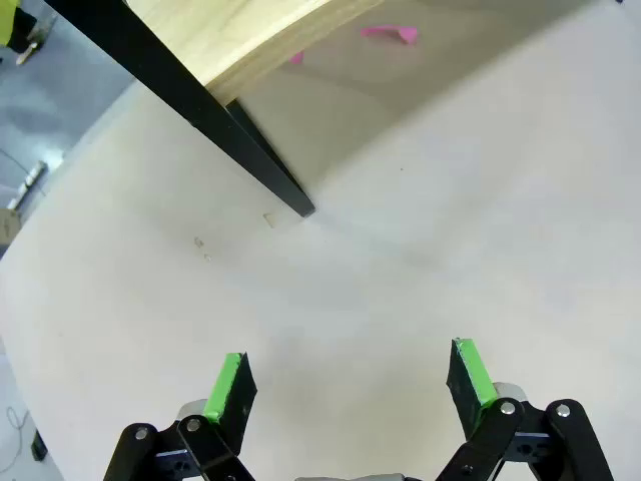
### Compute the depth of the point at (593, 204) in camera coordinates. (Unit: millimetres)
It's 214 mm away.

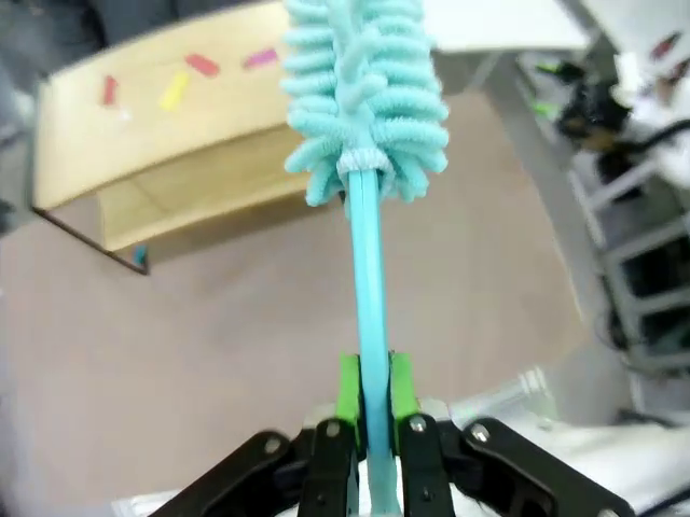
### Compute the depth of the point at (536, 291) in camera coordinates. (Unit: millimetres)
It's 733 mm away.

